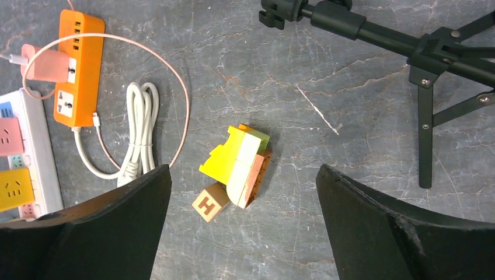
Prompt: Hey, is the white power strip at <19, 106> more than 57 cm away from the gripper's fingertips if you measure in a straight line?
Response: nope

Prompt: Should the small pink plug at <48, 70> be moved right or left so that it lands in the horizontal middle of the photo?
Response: right

